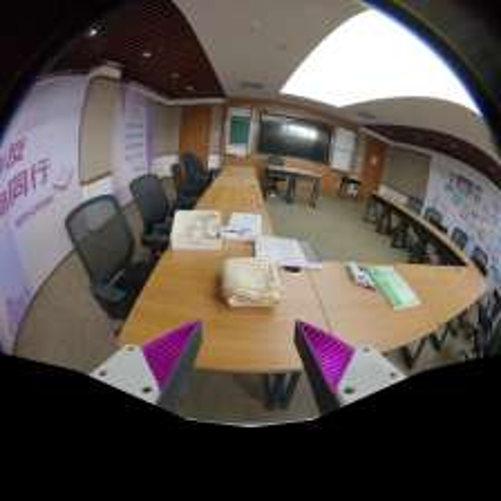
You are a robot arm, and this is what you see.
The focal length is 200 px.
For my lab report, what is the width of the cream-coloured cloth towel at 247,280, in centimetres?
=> 17.3
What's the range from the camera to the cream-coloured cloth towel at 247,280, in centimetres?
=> 60.0
